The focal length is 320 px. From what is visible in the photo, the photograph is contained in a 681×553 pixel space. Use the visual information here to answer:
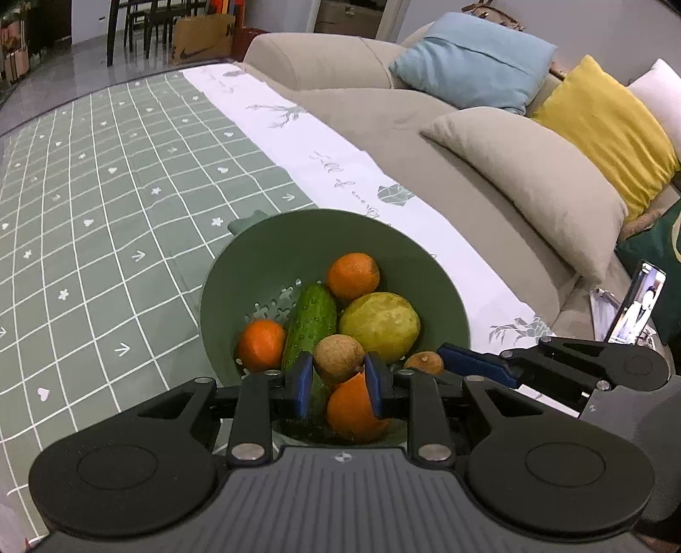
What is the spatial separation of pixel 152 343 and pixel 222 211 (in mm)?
176

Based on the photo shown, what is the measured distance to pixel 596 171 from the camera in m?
0.534

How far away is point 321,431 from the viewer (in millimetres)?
187

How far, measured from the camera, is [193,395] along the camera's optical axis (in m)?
0.083

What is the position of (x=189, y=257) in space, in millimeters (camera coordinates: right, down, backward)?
(-157, -28, -298)

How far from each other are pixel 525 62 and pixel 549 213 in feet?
2.022

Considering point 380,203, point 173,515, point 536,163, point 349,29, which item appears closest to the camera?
point 173,515

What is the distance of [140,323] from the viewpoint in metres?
0.244

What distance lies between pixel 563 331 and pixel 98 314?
0.588m

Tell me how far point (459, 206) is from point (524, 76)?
2.017 feet

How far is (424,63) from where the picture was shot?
766 mm

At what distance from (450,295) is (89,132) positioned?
638 millimetres

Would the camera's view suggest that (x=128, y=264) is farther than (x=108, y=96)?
No

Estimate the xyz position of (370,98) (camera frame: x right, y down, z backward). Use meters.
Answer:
(0.067, -0.442, -0.665)

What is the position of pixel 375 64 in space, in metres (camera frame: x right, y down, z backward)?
(0.099, -0.661, -0.785)

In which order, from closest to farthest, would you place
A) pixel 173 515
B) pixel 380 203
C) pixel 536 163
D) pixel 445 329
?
pixel 173 515 < pixel 445 329 < pixel 380 203 < pixel 536 163

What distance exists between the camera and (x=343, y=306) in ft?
0.914

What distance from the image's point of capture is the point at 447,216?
44.2 centimetres

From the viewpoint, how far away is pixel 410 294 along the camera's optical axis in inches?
11.02

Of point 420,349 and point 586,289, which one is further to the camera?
point 586,289

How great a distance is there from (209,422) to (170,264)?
0.833 ft

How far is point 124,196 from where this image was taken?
326mm

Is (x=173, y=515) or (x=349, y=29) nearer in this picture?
(x=173, y=515)
